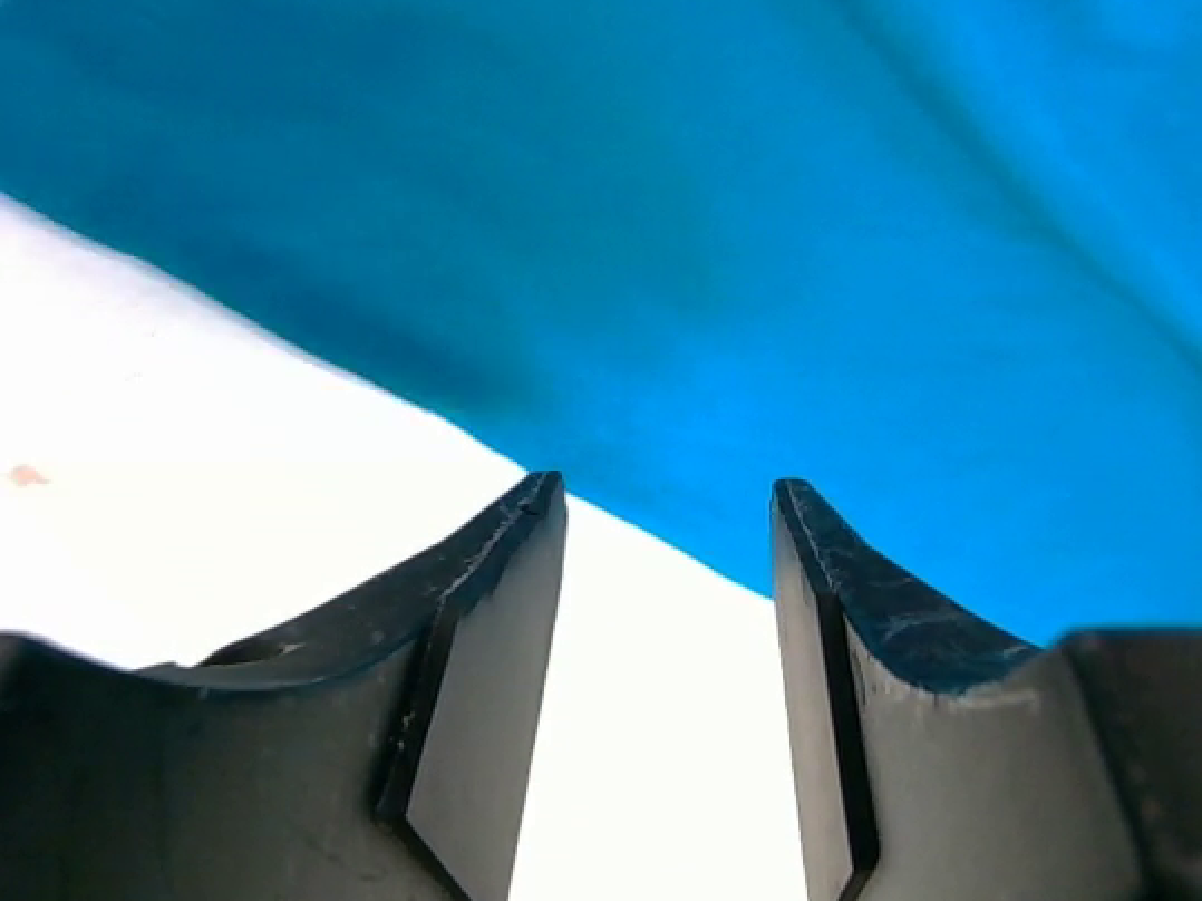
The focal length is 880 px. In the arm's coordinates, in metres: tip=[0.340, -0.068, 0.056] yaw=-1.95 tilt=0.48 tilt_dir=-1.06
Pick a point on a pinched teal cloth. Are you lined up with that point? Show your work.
Pinched teal cloth: pixel (973, 195)
Where the gripper would land: (616, 393)
Gap right in the image ≈ 0.075 m
Gap up in the image ≈ 0.037 m
Image right, in the arm's axes = (cos(yaw), sin(yaw)) = (cos(-1.95), sin(-1.95)) = (-0.370, -0.929)
Image up, in the arm's axes = (-sin(yaw), cos(yaw)) = (0.929, -0.370)
Move = gap right * image right + gap up * image up = 0.075 * (-0.370, -0.929) + 0.037 * (0.929, -0.370) = (0.007, -0.083) m
Goal = tip + move = (0.340, -0.068) + (0.007, -0.083) = (0.347, -0.151) m
Distance to move = sqrt(0.007^2 + (-0.083)^2) = 0.083 m
Lined up (within 0.02 m)? 0.083 >= 0.02, so no
